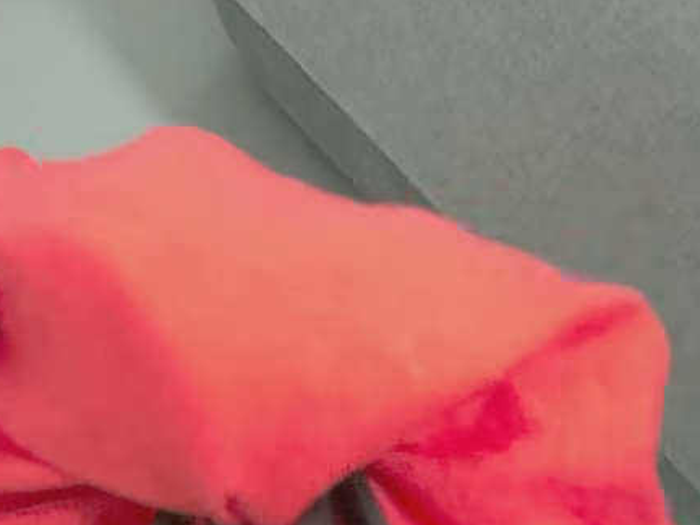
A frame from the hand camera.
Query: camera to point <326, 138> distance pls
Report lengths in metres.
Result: 0.530 m
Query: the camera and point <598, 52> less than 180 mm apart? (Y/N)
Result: N
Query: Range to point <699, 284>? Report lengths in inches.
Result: 14.5 in
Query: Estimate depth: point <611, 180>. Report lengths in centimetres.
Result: 37.9 cm
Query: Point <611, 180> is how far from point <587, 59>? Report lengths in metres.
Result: 0.054 m
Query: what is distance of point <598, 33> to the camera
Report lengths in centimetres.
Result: 35.8 cm
